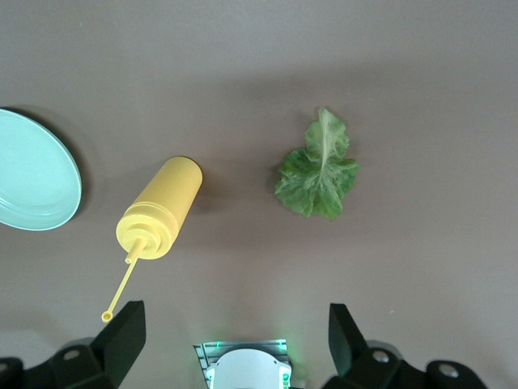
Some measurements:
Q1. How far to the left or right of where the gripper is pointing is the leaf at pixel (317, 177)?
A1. 96 mm right, approximately.

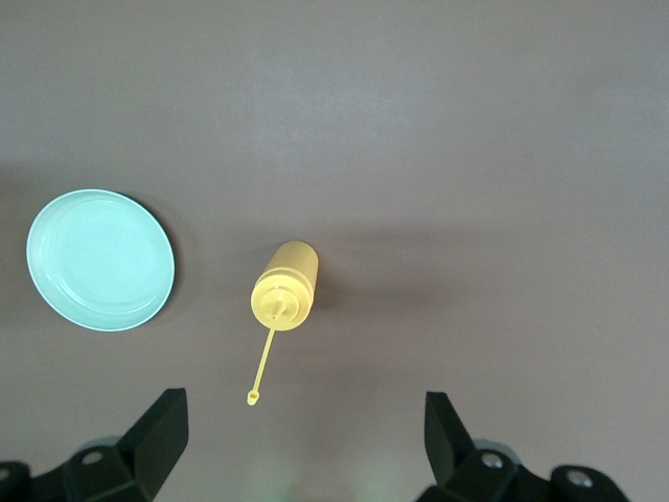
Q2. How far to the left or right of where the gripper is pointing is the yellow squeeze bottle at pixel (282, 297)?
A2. 41 mm left, approximately.

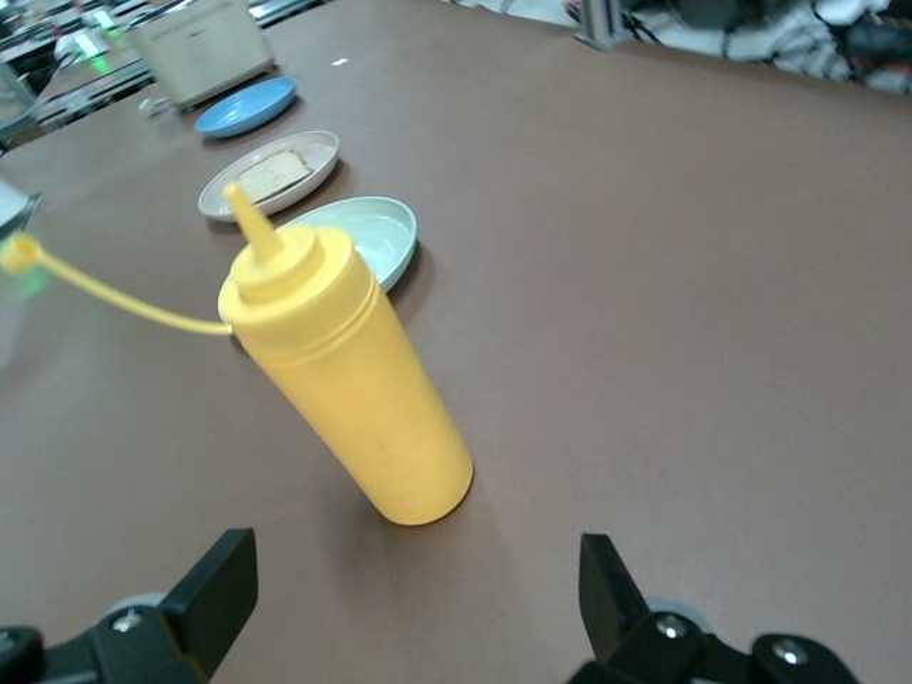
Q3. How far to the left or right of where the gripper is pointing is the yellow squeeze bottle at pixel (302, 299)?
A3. 47 mm left, approximately.

